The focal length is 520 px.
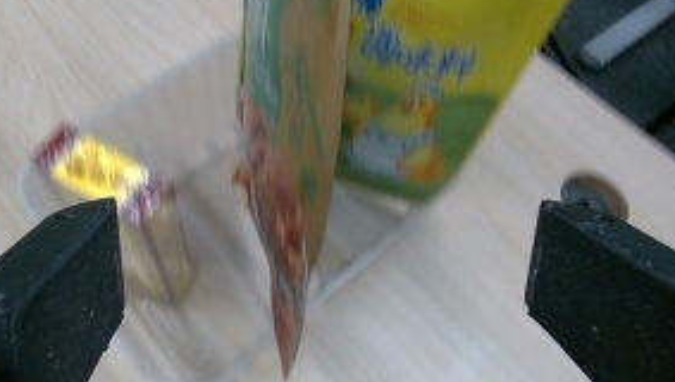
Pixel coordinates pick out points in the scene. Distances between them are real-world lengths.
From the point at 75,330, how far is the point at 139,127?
23.7cm

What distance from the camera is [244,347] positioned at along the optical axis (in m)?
0.305

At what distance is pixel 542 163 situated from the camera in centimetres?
40.8

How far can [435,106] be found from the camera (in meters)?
0.286

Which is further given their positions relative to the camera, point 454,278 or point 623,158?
point 623,158

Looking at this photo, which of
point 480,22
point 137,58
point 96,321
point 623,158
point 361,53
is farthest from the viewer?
point 623,158

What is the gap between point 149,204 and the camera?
0.205m

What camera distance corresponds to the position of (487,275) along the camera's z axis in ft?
1.169

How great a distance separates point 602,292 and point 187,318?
267 millimetres

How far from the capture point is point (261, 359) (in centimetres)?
30.5

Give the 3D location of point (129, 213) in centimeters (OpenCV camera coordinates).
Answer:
(-8.4, 0.9, 20.3)

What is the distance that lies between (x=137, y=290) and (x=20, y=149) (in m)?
0.141

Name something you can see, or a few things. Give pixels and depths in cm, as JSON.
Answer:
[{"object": "upright snack bags", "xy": [420, 39], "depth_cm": 25.8}]

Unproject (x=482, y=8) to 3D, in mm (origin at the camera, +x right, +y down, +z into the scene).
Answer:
(65, -83, 243)

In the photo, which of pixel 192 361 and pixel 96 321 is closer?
pixel 96 321

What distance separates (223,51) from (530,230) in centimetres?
24.2

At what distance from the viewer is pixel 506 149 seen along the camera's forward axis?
0.409 meters

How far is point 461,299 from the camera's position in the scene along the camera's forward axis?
344mm
